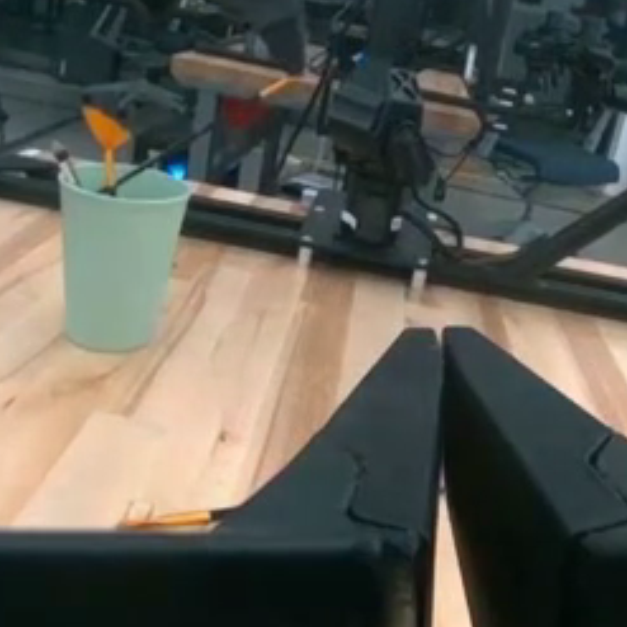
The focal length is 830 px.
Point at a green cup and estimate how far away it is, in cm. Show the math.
Pixel: (120, 227)
Edges: (65, 253), (171, 266)
Apparent span = √((171 − 65)² + (266 − 253)²) = 107 px
Physical span ≈ 6.4 cm
Depth = focal length × physical span / apparent span = 830 × 6.4 / 107 = 49.6 cm
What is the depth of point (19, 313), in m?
0.55
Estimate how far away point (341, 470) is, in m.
0.07
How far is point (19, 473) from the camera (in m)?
0.39
